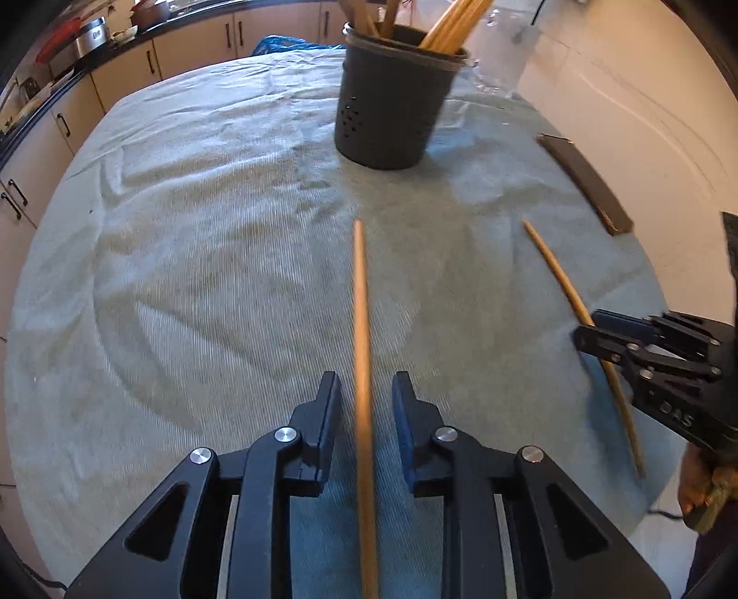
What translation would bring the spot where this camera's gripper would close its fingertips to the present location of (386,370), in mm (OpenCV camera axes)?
(10, -4, 7)

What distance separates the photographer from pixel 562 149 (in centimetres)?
26.8

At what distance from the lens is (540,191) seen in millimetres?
222

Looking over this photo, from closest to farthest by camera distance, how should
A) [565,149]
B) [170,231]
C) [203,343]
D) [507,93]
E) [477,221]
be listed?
[203,343] → [170,231] → [477,221] → [565,149] → [507,93]

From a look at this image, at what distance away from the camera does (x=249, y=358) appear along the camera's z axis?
0.427 feet

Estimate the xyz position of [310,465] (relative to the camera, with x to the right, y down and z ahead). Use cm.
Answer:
(-1.6, 4.6, 7.2)

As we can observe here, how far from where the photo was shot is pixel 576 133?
1.207 feet

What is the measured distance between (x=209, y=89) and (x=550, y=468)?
1.471ft

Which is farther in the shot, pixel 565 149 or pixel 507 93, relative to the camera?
pixel 507 93

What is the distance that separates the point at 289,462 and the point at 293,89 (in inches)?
13.45

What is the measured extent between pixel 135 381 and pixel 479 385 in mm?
189

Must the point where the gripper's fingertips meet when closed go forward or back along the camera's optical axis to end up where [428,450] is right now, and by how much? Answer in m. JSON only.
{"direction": "back", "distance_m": 0.055}

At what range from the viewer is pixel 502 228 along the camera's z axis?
19.0cm

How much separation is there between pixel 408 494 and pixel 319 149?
237 mm

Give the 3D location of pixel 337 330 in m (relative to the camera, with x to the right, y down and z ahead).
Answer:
(-0.015, 0.012, 0.142)

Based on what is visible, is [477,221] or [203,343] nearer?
[203,343]

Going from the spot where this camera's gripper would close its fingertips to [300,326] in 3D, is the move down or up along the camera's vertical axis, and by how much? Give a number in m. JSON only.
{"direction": "up", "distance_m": 0.025}

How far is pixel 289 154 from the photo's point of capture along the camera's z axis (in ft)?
0.626

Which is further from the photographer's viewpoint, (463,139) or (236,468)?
(463,139)

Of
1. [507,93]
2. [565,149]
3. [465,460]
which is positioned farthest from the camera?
[507,93]

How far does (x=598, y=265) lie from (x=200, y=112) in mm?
432

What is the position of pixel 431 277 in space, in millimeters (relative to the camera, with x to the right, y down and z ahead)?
(37, -18, 162)

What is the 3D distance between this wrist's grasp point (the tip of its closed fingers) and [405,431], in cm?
4.6

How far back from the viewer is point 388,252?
6.50 inches

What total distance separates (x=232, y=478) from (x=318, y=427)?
0.106ft

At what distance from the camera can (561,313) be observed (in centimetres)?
16.8

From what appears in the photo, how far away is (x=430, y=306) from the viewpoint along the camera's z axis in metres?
0.155
